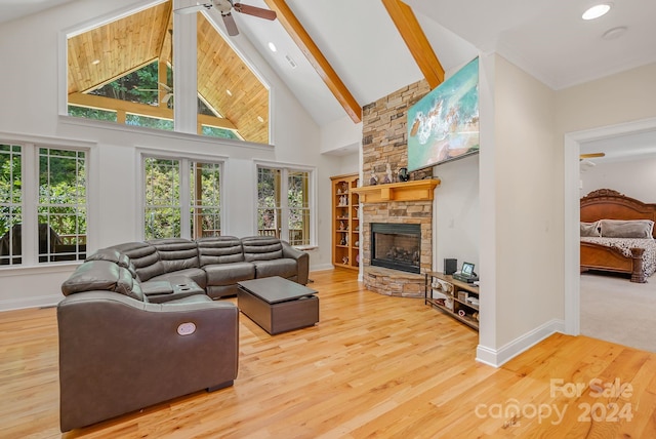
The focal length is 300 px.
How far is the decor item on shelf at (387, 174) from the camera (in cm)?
533.2
